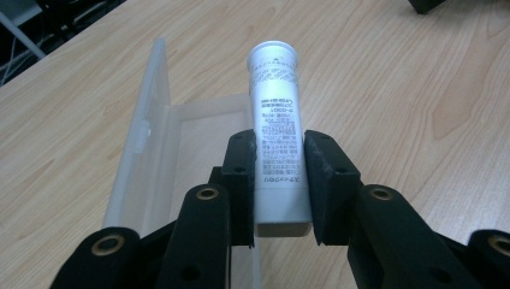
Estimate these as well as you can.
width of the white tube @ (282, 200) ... 1.7 cm
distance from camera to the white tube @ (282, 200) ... 9.0 cm
